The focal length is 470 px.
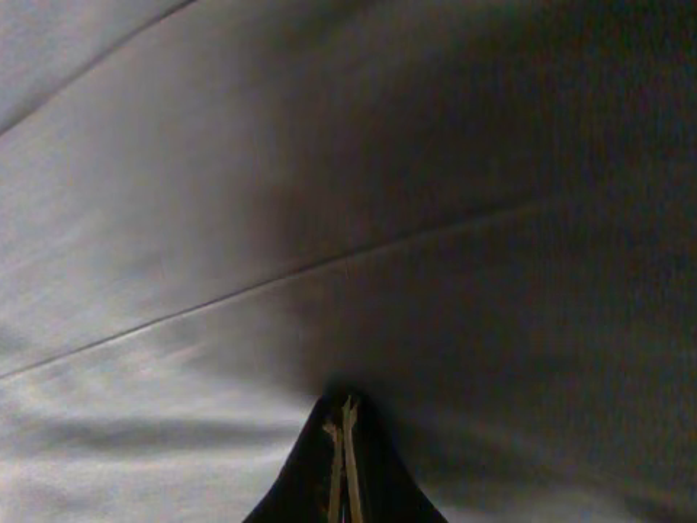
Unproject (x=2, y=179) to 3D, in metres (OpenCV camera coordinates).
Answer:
(-0.084, -0.020, 0.112)

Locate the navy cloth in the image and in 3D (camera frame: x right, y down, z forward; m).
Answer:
(315, 218), at (-0.006, -0.008, 0.087)

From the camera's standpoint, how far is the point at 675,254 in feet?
0.227

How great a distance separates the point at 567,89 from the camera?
68mm

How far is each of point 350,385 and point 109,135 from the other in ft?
0.237

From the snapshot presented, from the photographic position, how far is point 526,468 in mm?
87

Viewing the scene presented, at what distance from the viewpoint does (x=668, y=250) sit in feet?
0.227

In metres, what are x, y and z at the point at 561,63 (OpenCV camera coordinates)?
(0.030, -0.028, 0.067)

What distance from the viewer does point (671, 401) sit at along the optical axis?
0.246 feet

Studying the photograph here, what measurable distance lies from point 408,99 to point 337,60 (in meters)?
0.014

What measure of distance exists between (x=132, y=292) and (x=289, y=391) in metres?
0.043

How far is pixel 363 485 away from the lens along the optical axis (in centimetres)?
6.1

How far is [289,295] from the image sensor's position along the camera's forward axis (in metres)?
0.094

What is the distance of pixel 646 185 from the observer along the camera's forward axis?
68 mm

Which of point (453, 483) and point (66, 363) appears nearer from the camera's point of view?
point (453, 483)

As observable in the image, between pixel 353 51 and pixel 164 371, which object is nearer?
pixel 353 51

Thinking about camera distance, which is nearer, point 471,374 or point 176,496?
point 471,374
